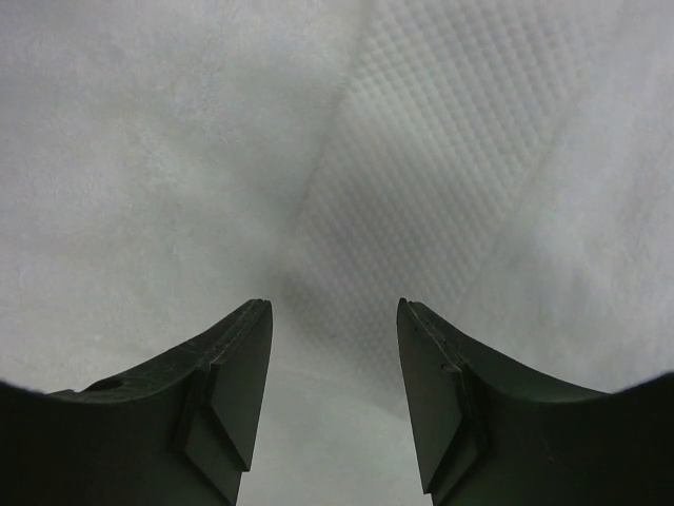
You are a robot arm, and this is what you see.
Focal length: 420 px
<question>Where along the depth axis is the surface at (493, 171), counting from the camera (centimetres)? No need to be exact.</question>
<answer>17 cm or so.</answer>
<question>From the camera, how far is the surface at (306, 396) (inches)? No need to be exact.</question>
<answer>Maybe 8 in.</answer>
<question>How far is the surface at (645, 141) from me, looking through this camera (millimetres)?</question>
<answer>That's 162 mm.</answer>
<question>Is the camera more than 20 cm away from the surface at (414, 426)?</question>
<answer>No.</answer>
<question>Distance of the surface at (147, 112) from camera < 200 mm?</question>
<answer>Yes.</answer>
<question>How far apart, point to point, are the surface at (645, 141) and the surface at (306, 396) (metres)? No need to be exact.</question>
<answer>They're about 0.18 m apart.</answer>
